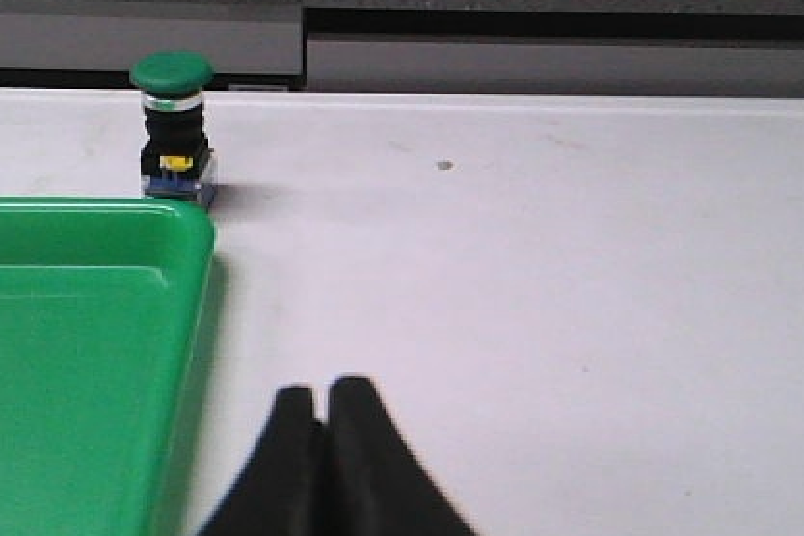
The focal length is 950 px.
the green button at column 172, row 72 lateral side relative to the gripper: Left
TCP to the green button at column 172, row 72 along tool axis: 333 mm
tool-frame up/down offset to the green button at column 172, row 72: 30 mm down
